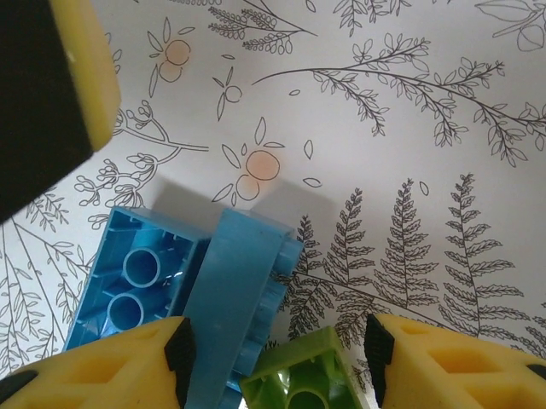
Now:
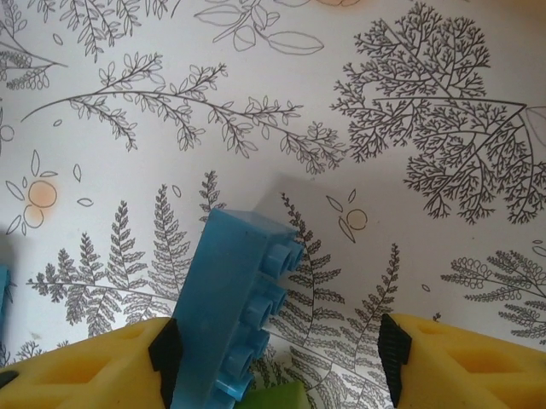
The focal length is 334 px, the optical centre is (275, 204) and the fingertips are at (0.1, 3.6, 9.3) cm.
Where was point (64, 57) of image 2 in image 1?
[314, 25]
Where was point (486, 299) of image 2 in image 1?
out of view
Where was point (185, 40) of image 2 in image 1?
[460, 30]
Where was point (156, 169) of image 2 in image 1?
[403, 160]
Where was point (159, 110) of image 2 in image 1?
[418, 99]
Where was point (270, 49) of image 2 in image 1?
out of view
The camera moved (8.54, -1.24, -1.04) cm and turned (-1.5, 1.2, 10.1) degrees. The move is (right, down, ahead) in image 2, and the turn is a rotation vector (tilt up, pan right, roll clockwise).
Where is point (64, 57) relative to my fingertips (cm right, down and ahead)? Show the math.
Match in image 1: (314, 25)
Lens distortion: small
Without the rotation = (314, 25) rotated by (1.5, -1.2, -10.1) degrees = (274, 10)
Disparity in x = 274 - 64 = 210 px
Pixels from centre = 274 - 275 = -1 px
Depth = (focal length * move right - pixels from centre * move ahead) / disparity = (334 * 8.54 - (-1) * (-1.04)) / 210 = (2852.36 - 1.04) / 210 = 2851.32 / 210 = 13.6 cm
Right of the camera: about -8.7 cm
Down from the camera: about -6.1 cm
Offset = (right, down, depth) - fingertips = (-8.7, -6.1, 13.6) - (0.1, 3.6, 9.3) = (-8.8, -9.7, 4.3) cm
Would closing now pinch that exact spot? no
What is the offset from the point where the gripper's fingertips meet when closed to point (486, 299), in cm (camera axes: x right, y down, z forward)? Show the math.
Match in image 1: out of view, so can't triangulate
Estimated depth: about 11.3 cm
Right of the camera = (x - centre x) * depth / focal length = (486 - 275) * 11.3 / 334 = 7.1 cm
Down from the camera = (y - centre y) * depth / focal length = (299 - 204) * 11.3 / 334 = 3.2 cm
Offset = (right, down, depth) - fingertips = (7.1, 3.2, 11.3) - (0.1, 3.6, 9.3) = (7.0, -0.4, 2.0) cm
Would closing now pinch that exact spot? no
